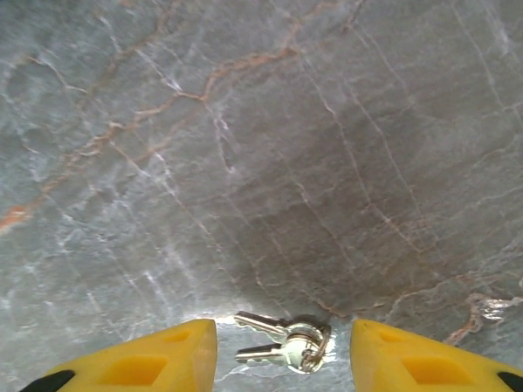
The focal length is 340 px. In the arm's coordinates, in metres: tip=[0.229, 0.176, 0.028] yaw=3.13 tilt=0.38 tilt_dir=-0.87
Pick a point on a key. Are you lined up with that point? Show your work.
Key: pixel (260, 323)
Spot straight below the gripper: (296, 310)
Gap right in the image ≈ -0.011 m
Gap up in the image ≈ -0.006 m
Image right, in the arm's axes = (cos(yaw), sin(yaw)) = (cos(3.13), sin(3.13)) = (-1.000, 0.012)
Image up, in the arm's axes = (-sin(yaw), cos(yaw)) = (-0.012, -1.000)
Move = gap right * image right + gap up * image up = -0.011 * (-1.000, 0.012) + (-0.006) * (-0.012, -1.000) = (0.011, 0.006) m
Target = tip + move = (0.229, 0.176) + (0.011, 0.006) = (0.240, 0.182) m
Distance to move = sqrt(0.011^2 + 0.006^2) = 0.013 m
Lined up (within 0.02 m)? 0.013 < 0.02, so yes
